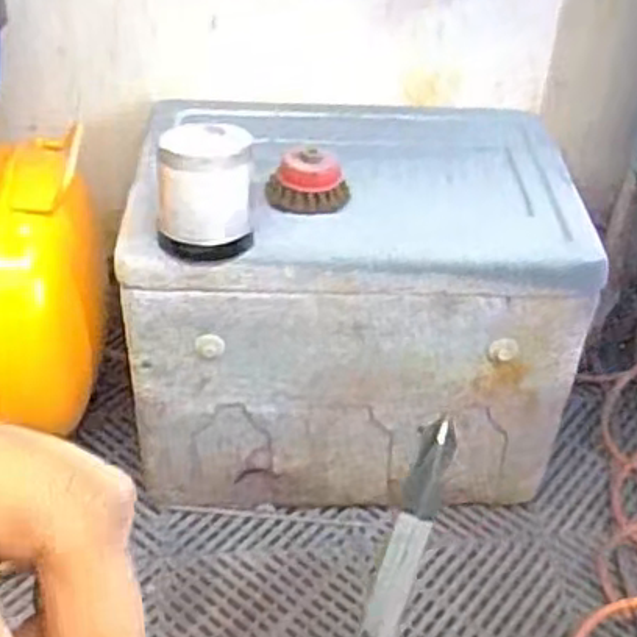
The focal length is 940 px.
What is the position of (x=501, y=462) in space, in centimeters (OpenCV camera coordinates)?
(18.6, 14.6, 96.2)

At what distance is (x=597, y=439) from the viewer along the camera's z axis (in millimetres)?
1110

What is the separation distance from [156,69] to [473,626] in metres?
0.658

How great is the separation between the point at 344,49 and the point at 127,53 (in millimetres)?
237

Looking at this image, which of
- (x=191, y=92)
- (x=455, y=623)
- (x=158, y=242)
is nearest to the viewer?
(x=158, y=242)

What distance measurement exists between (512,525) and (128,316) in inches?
18.38

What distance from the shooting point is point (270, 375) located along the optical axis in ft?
2.851

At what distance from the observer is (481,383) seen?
89.4cm

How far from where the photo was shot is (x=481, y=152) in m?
0.948

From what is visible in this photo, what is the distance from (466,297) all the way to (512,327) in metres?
0.060

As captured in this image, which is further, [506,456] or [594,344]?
[594,344]

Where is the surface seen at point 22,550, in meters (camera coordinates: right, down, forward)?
(-0.052, 0.040, 0.167)

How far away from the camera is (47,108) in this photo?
1.014 meters

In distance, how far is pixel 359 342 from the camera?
33.28 inches

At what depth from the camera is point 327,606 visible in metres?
0.926

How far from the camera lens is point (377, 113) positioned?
3.328ft

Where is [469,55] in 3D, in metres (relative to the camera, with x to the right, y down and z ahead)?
(0.174, -0.303, 1.069)

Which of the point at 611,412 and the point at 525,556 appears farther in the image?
the point at 611,412

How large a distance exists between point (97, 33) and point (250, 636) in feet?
2.077

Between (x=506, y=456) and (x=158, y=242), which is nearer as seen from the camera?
(x=158, y=242)

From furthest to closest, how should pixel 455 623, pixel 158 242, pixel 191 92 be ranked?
pixel 191 92, pixel 455 623, pixel 158 242

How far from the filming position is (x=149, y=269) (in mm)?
796
